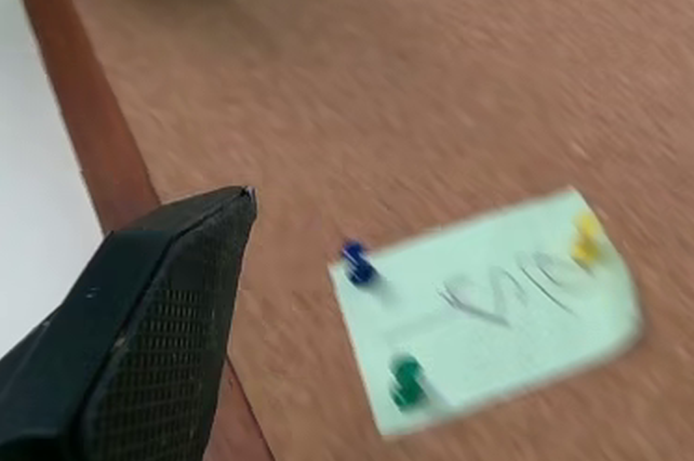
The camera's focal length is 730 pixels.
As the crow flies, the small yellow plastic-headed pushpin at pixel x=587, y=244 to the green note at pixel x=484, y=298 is 3 cm.
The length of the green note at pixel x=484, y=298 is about 8 cm.
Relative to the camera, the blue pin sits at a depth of 19 cm.
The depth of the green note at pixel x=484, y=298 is 19 cm.
